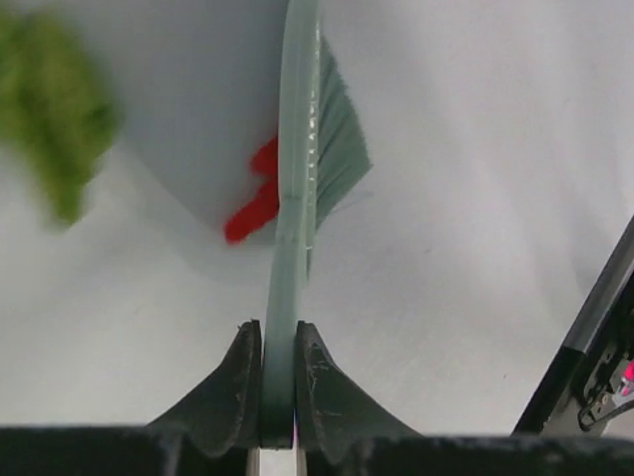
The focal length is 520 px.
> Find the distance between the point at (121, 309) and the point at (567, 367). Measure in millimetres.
414
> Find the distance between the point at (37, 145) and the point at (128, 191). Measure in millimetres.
38
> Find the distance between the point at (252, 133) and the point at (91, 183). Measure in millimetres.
74
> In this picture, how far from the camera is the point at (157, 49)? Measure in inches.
7.8
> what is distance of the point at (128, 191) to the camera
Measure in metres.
0.198
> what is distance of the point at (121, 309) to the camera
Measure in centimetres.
20.2
